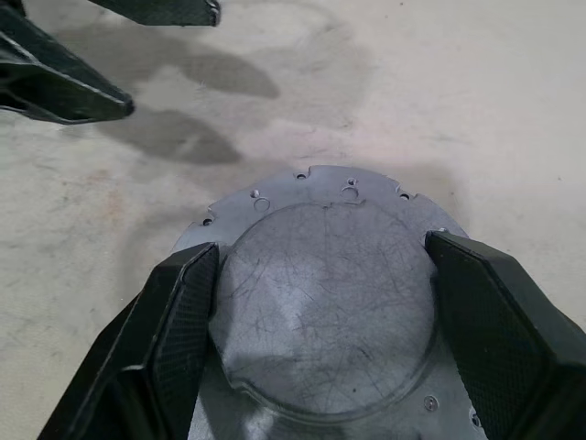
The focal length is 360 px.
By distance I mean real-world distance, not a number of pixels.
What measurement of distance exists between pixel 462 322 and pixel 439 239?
0.02m

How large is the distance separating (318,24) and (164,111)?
9.4 centimetres

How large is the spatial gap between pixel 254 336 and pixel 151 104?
12.1 centimetres

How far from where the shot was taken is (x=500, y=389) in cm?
6.5

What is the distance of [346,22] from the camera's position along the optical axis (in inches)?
7.43

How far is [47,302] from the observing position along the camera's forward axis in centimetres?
11.6

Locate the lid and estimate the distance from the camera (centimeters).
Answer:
(326,302), 8.9 centimeters

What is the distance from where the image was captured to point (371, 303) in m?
0.09

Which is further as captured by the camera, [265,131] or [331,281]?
[265,131]

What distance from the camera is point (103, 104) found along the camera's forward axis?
89mm

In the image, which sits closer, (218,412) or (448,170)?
(218,412)

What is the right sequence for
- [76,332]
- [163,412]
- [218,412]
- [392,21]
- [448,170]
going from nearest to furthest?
[163,412] < [218,412] < [76,332] < [448,170] < [392,21]

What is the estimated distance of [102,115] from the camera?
9.2 cm

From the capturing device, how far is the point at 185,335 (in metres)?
0.07

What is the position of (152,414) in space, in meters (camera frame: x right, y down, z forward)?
(-0.023, 0.033, 0.060)

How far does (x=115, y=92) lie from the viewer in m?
0.09

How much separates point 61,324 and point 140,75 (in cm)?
11.4

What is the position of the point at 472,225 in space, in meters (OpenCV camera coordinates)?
(0.067, 0.002, 0.132)
